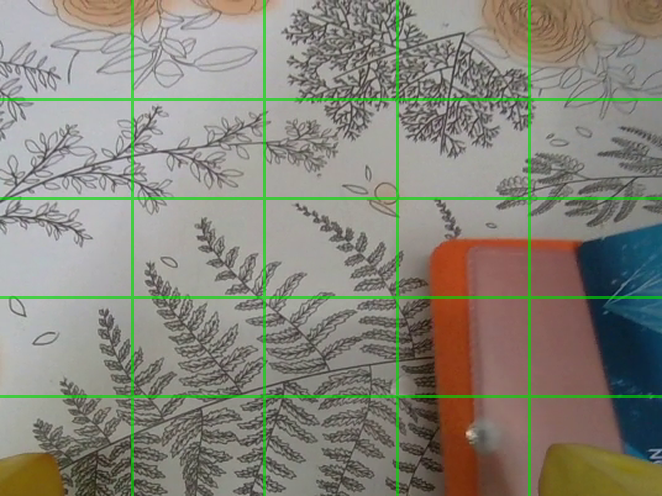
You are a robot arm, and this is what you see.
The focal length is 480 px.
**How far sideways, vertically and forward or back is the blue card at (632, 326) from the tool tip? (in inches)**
right by 3 inches, up by 0 inches, forward by 1 inch

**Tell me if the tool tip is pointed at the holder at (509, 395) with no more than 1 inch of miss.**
nope

